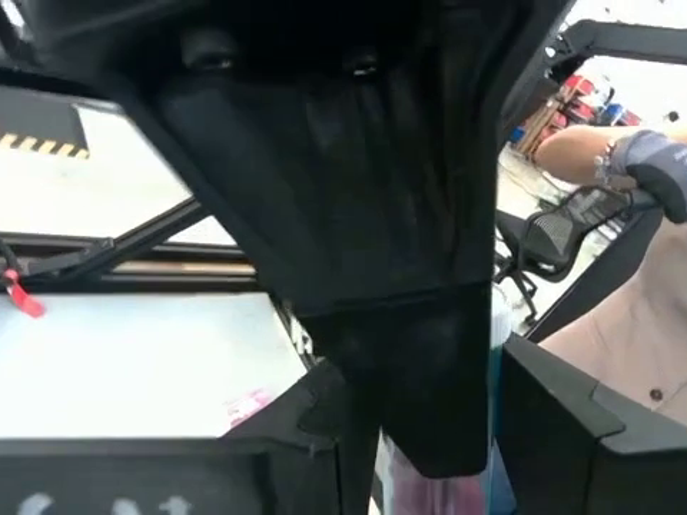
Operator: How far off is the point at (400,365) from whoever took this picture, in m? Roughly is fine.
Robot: 0.07
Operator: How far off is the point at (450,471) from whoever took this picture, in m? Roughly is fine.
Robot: 0.08
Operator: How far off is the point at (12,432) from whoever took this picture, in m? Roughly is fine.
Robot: 0.38
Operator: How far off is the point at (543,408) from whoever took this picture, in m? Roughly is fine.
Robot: 0.07
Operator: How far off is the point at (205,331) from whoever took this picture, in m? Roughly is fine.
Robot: 0.54
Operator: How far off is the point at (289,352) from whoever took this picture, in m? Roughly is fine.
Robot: 0.57
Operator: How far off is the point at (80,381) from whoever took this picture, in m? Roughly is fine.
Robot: 0.43
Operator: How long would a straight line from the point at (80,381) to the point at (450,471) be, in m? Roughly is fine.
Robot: 0.43
